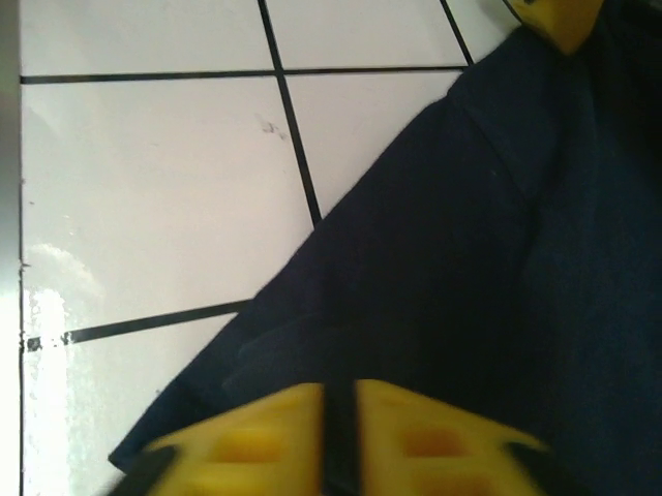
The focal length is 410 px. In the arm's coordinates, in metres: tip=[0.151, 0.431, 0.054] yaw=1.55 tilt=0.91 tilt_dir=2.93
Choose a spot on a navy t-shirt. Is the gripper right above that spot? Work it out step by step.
Navy t-shirt: at (483, 276)
Where the gripper would land: (309, 412)
Gap right in the image ≈ 0.067 m
Gap up in the image ≈ 0.048 m
Image right, in the arm's axes = (cos(yaw), sin(yaw)) = (cos(1.55), sin(1.55)) = (0.021, 1.000)
Image up, in the arm's axes = (-sin(yaw), cos(yaw)) = (-1.000, 0.021)
Move = gap right · image right + gap up · image up = 0.067 · (0.021, 1.000) + 0.048 · (-1.000, 0.021) = (-0.047, 0.068) m
Target = tip + move = (0.151, 0.431) + (-0.047, 0.068) = (0.104, 0.499) m
Length of the move = √((-0.047)² + 0.068²) = 0.083 m
Lined up (within 0.02 m)? 0.083 ≥ 0.02, so no
